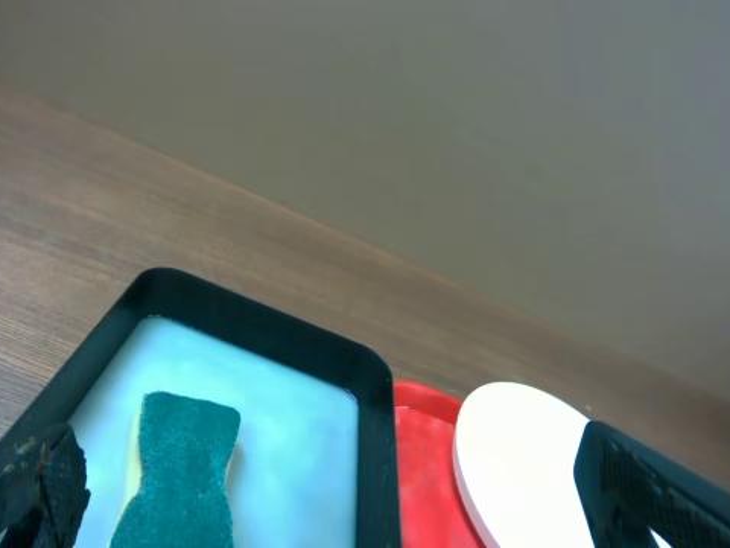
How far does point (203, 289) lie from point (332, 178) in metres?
0.290

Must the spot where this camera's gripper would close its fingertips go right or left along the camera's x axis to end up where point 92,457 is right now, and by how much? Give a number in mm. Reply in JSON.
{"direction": "left", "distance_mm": 134}

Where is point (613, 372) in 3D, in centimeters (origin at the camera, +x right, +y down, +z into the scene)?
(31.6, 12.5, 64.9)

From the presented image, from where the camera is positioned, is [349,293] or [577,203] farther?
[577,203]

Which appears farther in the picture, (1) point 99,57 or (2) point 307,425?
(1) point 99,57

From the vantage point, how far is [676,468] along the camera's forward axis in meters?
0.077

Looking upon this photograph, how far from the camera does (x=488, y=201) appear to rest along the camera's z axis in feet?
1.984

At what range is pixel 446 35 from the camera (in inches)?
20.29

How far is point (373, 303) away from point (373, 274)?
0.061 metres

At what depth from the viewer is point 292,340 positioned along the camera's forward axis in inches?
14.24

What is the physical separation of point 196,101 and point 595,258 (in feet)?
1.703

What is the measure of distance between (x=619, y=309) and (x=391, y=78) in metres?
0.426

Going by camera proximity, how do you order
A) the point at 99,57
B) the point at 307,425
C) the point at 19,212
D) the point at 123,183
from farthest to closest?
1. the point at 99,57
2. the point at 123,183
3. the point at 19,212
4. the point at 307,425

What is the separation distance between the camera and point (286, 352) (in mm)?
366

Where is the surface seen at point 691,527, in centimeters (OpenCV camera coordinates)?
(4.4, 3.4, 6.9)

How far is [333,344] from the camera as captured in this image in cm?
36.4

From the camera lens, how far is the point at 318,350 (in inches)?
14.39

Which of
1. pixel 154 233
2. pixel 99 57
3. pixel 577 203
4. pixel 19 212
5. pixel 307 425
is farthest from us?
pixel 577 203

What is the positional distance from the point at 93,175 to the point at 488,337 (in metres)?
0.455

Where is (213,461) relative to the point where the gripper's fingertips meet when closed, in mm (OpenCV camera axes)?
(-70, 62, 152)

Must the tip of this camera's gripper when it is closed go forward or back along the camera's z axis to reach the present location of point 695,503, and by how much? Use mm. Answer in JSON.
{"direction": "back", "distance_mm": 27}

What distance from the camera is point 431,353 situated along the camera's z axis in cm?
48.6

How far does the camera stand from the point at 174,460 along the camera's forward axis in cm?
23.6

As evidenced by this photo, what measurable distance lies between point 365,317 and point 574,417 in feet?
0.661

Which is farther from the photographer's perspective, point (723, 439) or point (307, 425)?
point (723, 439)

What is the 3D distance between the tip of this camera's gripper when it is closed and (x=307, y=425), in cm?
25.1

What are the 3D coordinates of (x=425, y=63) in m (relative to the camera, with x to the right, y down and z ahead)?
(0.063, -0.223, 0.529)
